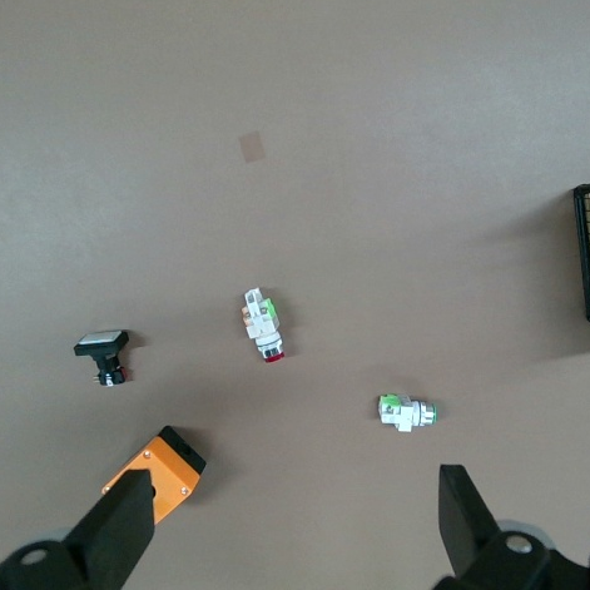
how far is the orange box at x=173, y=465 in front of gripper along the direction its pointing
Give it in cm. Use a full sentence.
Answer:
The axial distance from the jaws to the orange box at x=173, y=465 is 35.9cm.
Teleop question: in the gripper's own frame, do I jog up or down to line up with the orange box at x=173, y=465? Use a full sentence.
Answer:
For pointing at the orange box at x=173, y=465, the required vertical shift in the gripper's frame is down.
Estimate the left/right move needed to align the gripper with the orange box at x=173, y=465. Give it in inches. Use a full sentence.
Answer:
To be in line with the orange box at x=173, y=465, the fingertips should slide 6.4in to the left.
